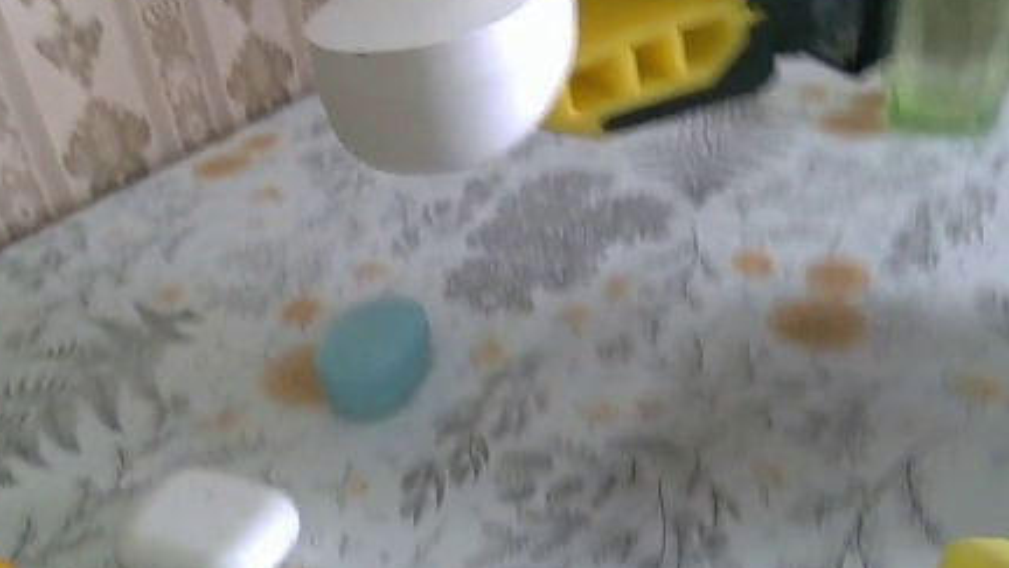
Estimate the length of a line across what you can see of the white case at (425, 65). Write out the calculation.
Actual size ≈ 4.4 cm
Opposite edges: (317, 79), (574, 48)
Apparent size = sqrt((574 - 317)^2 + (79 - 48)^2) = 259 px
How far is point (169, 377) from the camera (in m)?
0.417
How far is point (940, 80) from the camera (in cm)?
50.9
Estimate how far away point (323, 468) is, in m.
0.351
